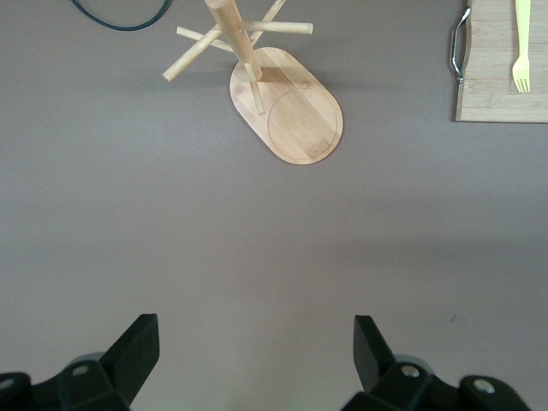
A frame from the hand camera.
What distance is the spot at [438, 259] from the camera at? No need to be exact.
roughly 60 centimeters
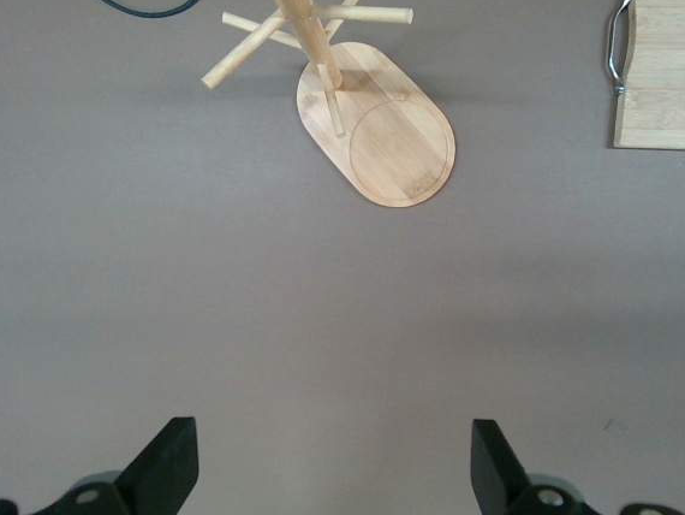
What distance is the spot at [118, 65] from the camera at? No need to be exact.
roughly 60 centimeters
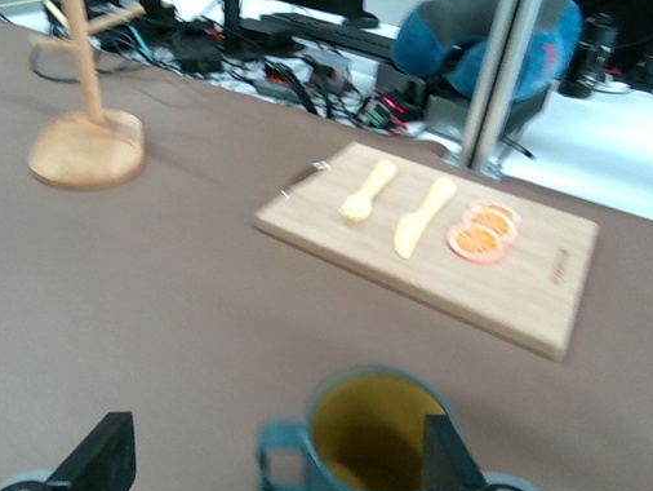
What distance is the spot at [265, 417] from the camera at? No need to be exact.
roughly 37 centimeters
